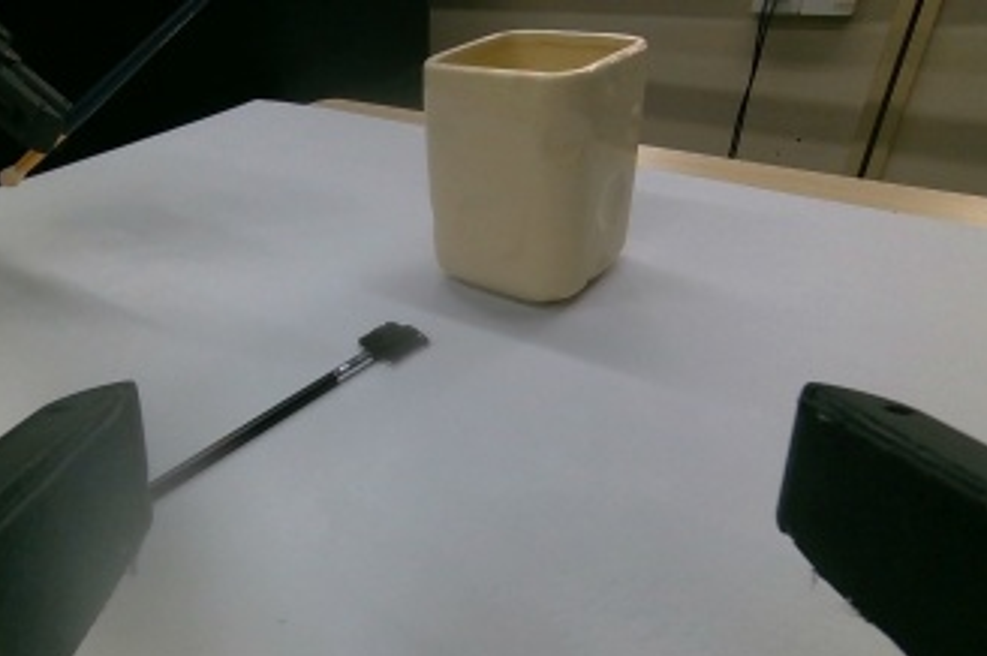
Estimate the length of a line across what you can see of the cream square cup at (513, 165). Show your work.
Actual size ≈ 9.5 cm
Edges: (428, 165), (633, 165)
Apparent size = 633 − 428 = 205 px
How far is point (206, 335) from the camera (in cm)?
32.8
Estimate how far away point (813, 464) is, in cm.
8.6
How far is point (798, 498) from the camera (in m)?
0.090
